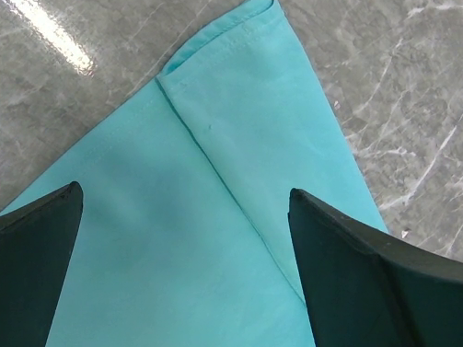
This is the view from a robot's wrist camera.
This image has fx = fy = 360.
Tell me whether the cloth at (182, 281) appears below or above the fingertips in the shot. below
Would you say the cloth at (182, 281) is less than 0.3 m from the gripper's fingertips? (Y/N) Y
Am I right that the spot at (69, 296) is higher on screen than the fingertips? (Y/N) N
